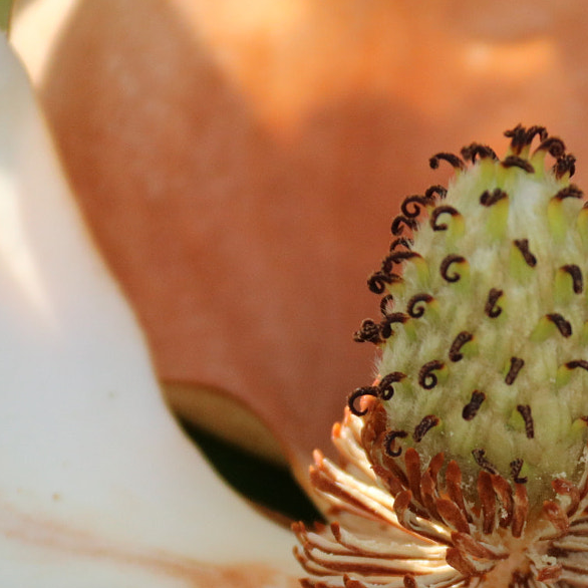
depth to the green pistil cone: 7.2in
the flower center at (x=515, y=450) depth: 7.4in
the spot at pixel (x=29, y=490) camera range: 7.6in
